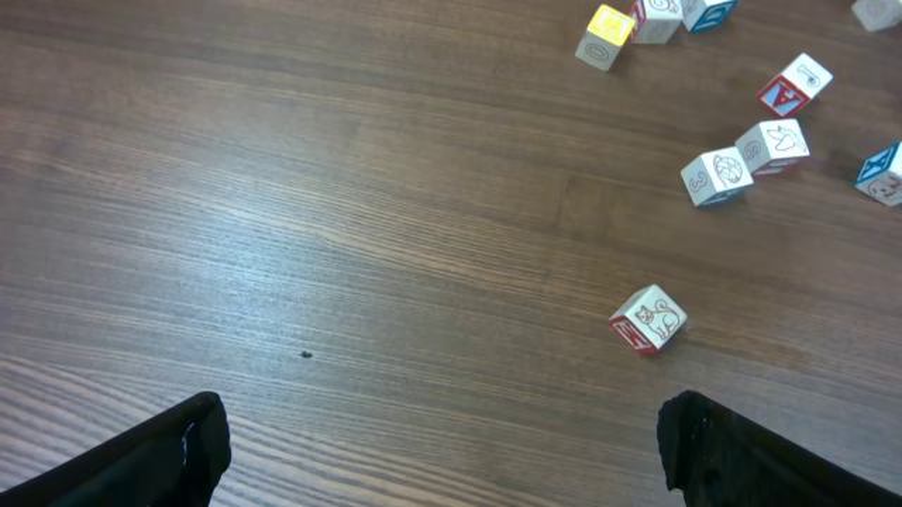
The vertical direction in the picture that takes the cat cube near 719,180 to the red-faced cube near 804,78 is up.
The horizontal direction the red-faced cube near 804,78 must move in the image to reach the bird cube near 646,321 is left.
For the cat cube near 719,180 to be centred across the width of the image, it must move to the left.
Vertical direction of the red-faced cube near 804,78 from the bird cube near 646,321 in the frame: up
